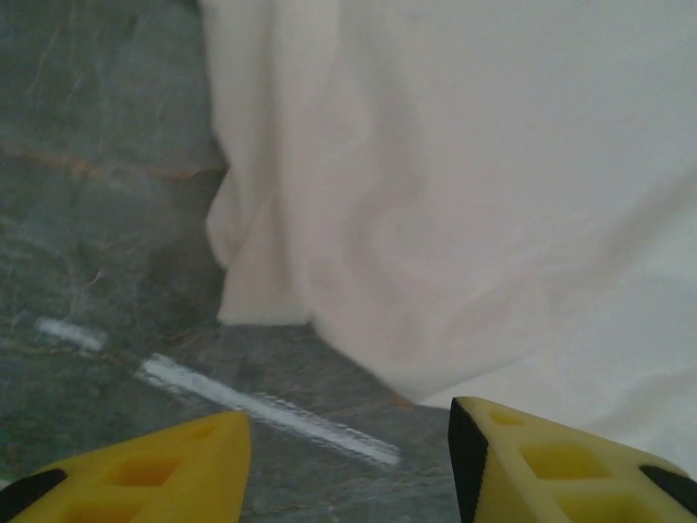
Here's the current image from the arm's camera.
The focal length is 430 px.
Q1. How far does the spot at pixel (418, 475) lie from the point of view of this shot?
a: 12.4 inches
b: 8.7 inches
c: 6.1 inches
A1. b: 8.7 inches

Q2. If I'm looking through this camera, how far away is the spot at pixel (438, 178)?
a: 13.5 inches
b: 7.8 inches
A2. b: 7.8 inches

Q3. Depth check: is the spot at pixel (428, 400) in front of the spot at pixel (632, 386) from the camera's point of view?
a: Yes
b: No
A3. a: Yes

